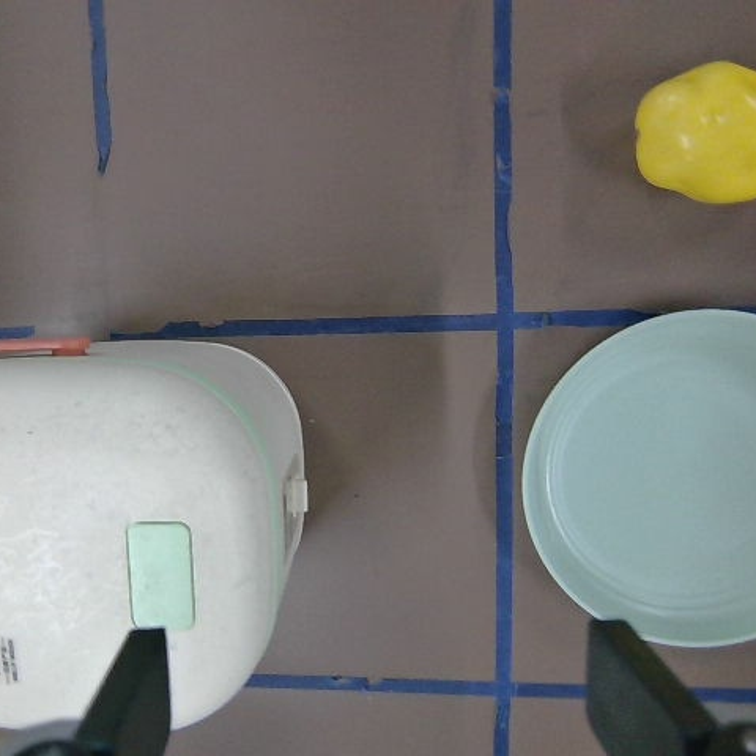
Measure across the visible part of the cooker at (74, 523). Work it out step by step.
Real size: about 16.3 cm
Edge pixels: (74, 339), (74, 718)
Apparent size = 718 - 339 = 379 px
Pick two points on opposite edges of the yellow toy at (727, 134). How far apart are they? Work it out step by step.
Real size: about 7.2 cm
Edge pixels: (727, 62), (727, 203)
Apparent size = 203 - 62 = 141 px
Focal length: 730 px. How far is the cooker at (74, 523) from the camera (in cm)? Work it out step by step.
Depth = focal length * real size / apparent size = 730 * 16.3 / 379 = 31.4 cm
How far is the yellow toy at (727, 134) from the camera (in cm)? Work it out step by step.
Depth = focal length * real size / apparent size = 730 * 7.2 / 141 = 37.3 cm
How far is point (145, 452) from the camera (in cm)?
28.6
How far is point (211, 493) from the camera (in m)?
0.288
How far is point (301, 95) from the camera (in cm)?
43.8
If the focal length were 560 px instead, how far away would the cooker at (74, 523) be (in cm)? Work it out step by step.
Depth = focal length * real size / apparent size = 560 * 16.3 / 379 = 24.1 cm
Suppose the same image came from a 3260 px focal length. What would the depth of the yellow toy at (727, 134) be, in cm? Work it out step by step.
Depth = focal length * real size / apparent size = 3260 * 7.2 / 141 = 166.5 cm
